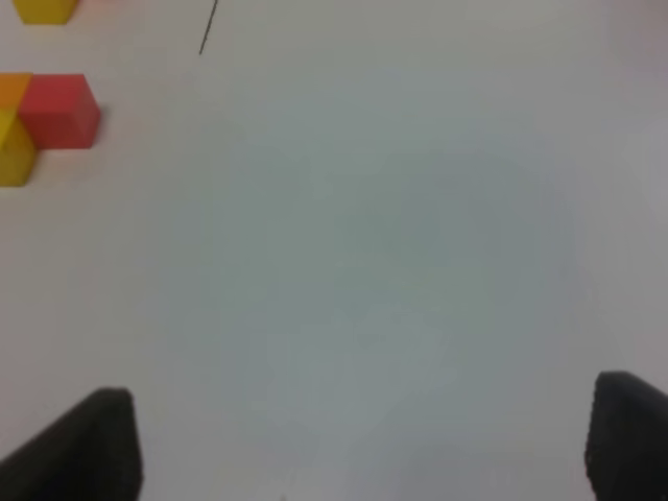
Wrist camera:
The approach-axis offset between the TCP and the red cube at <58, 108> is 37 centimeters.
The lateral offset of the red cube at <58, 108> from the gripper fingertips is 20 centimeters left.
